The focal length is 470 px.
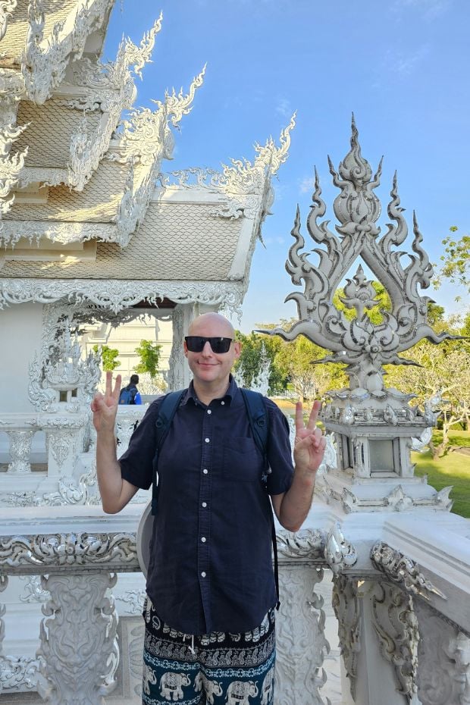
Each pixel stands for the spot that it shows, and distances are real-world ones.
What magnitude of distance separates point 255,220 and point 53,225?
346cm

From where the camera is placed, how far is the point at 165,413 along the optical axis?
3.99 feet

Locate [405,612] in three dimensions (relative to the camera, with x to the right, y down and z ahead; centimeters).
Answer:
(49, 75, 138)

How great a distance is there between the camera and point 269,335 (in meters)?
1.61

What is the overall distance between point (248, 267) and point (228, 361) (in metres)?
7.22

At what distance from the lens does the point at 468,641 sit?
1113mm

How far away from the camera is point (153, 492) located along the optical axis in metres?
1.19

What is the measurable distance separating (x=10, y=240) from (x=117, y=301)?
70.7 inches

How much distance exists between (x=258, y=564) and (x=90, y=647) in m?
0.73

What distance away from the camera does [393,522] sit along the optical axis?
1393 millimetres

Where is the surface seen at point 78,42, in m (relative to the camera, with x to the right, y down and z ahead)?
(-2.43, -4.81, 7.36)

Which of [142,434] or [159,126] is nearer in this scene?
[142,434]

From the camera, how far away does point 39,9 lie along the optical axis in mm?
6332

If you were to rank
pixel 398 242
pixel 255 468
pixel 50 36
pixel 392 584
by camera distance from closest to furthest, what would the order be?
pixel 255 468
pixel 392 584
pixel 398 242
pixel 50 36

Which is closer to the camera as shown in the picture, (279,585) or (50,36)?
(279,585)

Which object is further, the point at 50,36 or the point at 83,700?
the point at 50,36

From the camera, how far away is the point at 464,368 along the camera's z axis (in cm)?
1206

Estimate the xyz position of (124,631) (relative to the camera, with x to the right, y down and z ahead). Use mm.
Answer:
(-842, 2126, 3625)

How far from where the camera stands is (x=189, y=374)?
829cm

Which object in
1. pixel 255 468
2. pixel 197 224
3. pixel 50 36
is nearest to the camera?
pixel 255 468

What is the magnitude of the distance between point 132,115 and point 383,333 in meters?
8.30

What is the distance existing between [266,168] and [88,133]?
3099mm

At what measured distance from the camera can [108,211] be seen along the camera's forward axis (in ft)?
25.3
